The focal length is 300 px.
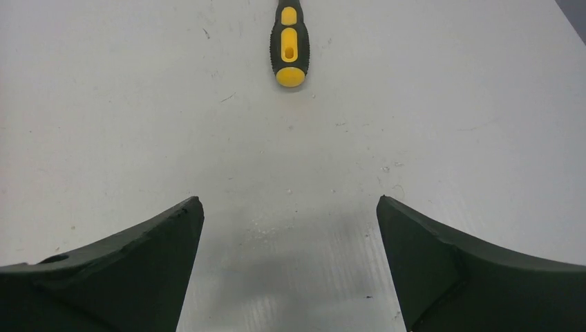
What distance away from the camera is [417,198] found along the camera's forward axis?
0.202m

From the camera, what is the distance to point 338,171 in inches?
8.32

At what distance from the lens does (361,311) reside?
182mm

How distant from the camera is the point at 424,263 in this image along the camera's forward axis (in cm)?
9.8

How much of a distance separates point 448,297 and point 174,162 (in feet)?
0.639

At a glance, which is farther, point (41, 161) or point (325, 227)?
point (41, 161)

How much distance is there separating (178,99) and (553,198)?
27.9cm

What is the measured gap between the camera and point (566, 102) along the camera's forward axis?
21.8 cm

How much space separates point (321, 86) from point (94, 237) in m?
0.198

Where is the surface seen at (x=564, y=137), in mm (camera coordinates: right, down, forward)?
(192, -22, 209)

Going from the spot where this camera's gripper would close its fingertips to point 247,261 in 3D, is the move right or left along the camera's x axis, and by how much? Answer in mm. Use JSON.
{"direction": "left", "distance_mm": 29}

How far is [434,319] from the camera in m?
0.091

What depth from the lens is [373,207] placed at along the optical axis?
0.202 m

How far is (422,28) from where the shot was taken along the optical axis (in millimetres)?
246

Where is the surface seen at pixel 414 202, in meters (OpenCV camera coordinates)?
(0.082, 0.023, 0.201)

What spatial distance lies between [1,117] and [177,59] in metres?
0.151

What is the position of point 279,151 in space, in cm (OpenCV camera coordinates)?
(-1.0, -1.2, 21.8)

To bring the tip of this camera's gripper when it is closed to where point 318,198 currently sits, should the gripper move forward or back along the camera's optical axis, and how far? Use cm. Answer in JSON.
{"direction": "forward", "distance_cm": 5.7}

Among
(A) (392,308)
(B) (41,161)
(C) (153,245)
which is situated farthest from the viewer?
(B) (41,161)

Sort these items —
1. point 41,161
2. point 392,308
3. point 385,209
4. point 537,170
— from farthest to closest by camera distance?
point 41,161
point 537,170
point 392,308
point 385,209

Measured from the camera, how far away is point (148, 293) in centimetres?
9.5

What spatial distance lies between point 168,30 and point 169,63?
0.036 m

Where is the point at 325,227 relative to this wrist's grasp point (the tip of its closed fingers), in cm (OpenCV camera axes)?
(2.3, 2.2, 5.0)

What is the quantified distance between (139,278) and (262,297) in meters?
0.113

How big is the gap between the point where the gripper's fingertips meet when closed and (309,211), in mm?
57

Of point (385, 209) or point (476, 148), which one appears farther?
point (476, 148)

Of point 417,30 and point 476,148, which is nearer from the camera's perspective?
point 476,148
